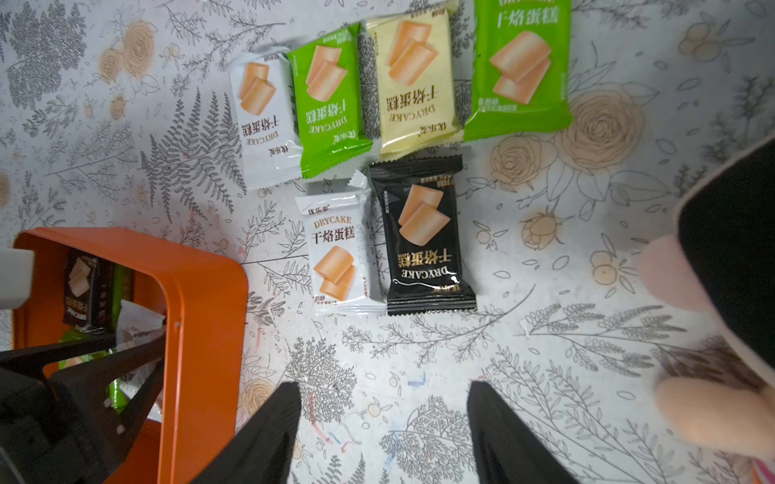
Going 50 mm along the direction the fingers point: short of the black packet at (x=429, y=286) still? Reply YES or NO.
YES
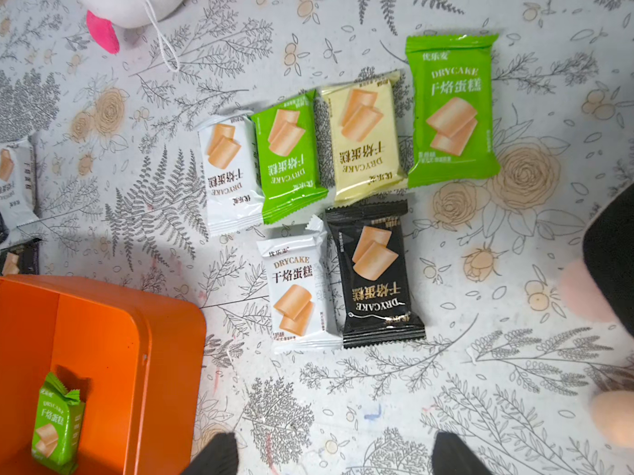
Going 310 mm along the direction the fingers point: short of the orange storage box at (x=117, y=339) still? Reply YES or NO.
NO
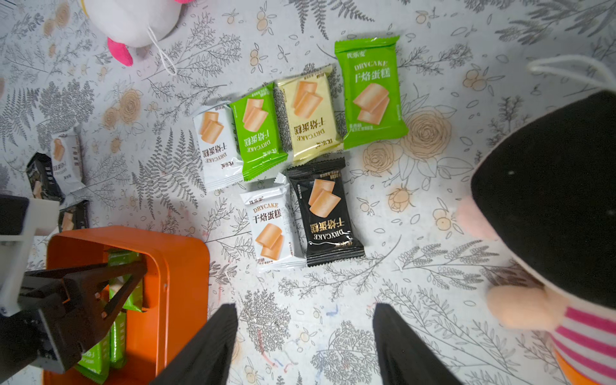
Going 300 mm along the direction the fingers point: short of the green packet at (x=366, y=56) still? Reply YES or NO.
NO
